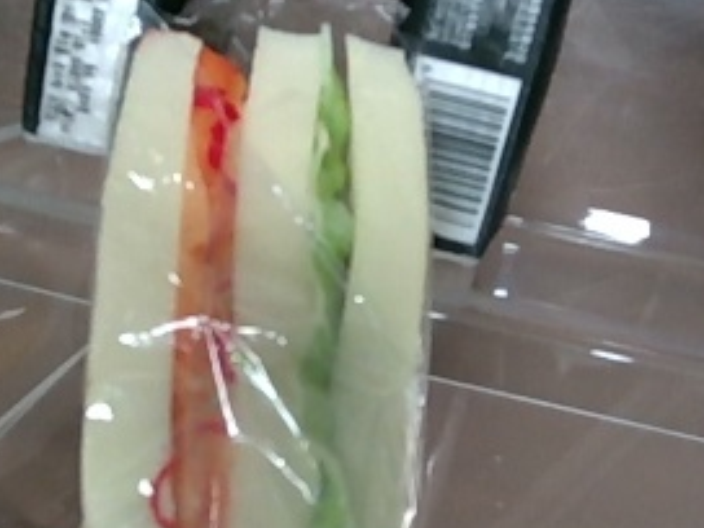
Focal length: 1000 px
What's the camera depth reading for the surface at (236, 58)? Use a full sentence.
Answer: From the viewpoint of this photo, the surface at (236, 58) is 168 mm away.
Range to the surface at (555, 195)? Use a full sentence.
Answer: The surface at (555, 195) lies at roughly 325 mm from the camera.
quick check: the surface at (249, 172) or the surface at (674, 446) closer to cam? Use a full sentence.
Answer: For the surface at (249, 172) versus the surface at (674, 446), closer to the camera is the surface at (249, 172).
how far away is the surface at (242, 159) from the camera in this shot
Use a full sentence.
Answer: Measured from the camera, the surface at (242, 159) is 156 mm away.
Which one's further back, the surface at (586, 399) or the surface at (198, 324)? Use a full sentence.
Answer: Out of the surface at (586, 399) and the surface at (198, 324), the one further from the camera is the surface at (586, 399).
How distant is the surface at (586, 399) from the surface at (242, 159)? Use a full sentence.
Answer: distance from the surface at (242, 159) to the surface at (586, 399) is roughly 217 mm
